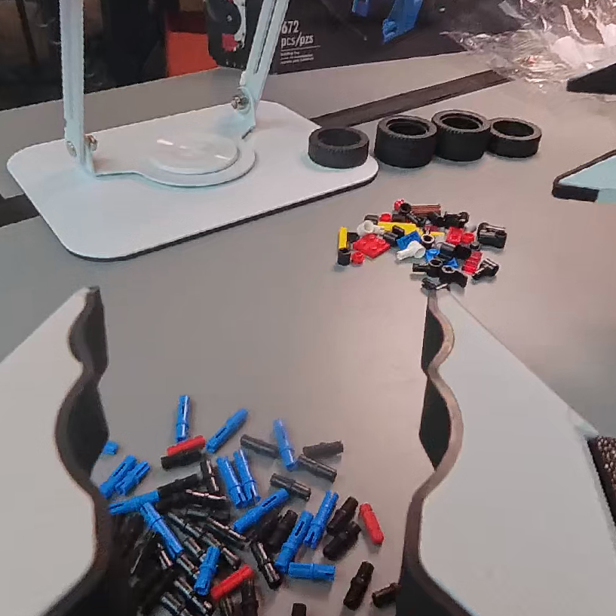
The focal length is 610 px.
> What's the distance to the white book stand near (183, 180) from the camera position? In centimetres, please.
40.3
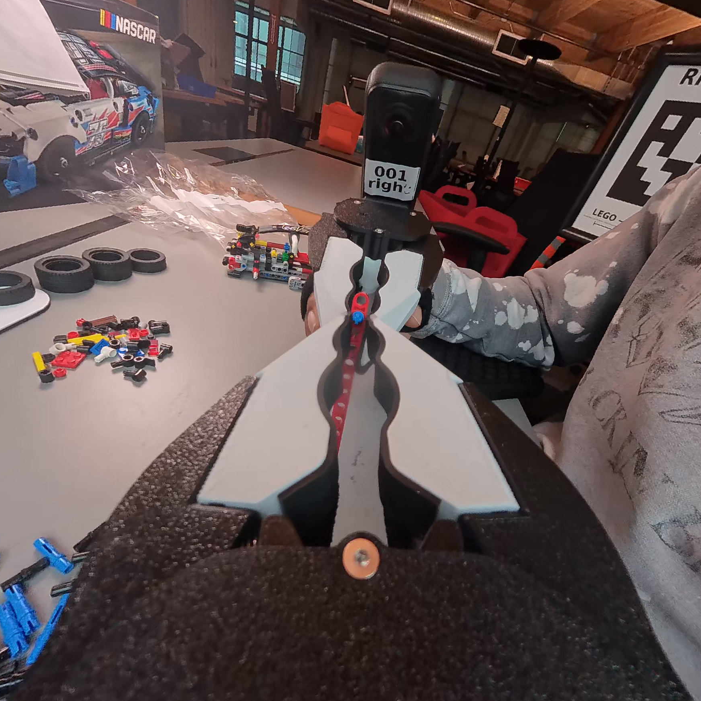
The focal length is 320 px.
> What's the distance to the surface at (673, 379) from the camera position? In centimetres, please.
21.0
